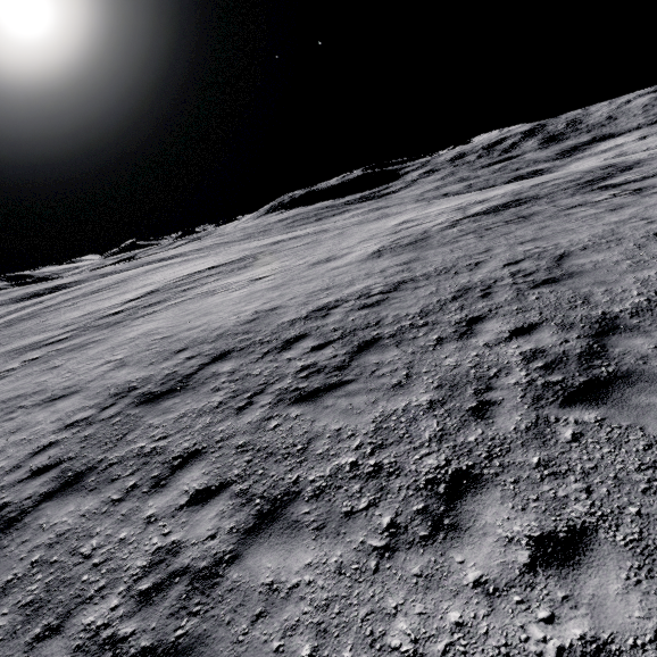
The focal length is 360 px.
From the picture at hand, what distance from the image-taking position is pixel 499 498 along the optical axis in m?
3.68

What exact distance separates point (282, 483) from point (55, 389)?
32.8 feet

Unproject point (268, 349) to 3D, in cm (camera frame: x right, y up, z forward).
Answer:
(-148, -52, 906)

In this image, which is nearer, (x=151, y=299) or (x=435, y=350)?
(x=435, y=350)

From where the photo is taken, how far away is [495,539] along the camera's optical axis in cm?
333

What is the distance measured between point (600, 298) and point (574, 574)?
554 cm

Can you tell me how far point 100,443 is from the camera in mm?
7095

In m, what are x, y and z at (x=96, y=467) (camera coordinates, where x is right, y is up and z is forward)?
(-4.06, -2.43, 6.36)

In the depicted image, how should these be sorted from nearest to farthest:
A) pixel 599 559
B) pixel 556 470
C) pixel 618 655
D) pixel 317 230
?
pixel 618 655 < pixel 599 559 < pixel 556 470 < pixel 317 230

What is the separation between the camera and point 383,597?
124 inches

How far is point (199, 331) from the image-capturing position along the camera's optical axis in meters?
12.4

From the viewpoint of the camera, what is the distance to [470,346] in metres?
6.51

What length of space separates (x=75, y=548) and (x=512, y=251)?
470 inches

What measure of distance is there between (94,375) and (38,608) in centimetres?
831

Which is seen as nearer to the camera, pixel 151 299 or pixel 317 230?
pixel 151 299

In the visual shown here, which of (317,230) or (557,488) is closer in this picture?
(557,488)

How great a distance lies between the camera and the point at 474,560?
126 inches

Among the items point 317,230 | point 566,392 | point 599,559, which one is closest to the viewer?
point 599,559

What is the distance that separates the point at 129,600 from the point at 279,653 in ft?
6.26

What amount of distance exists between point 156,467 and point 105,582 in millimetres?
1848

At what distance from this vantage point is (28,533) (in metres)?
5.28

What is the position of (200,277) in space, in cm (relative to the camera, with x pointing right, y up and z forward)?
(-922, 365, 2636)

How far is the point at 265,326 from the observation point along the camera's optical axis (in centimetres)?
1078
